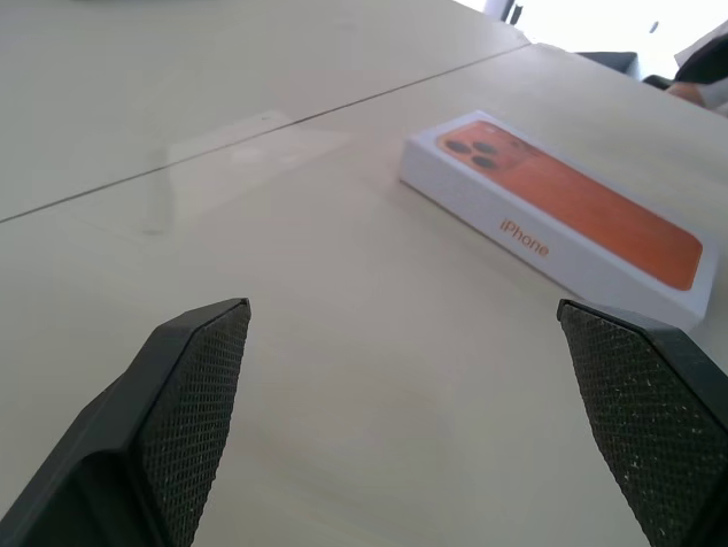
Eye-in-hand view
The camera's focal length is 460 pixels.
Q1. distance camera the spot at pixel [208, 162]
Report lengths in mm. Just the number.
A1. 255

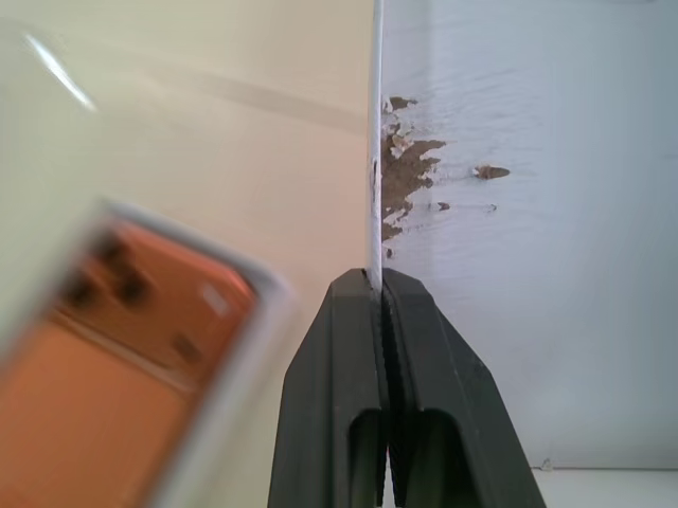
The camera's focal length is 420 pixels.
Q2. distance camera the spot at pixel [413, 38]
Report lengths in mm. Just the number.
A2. 133

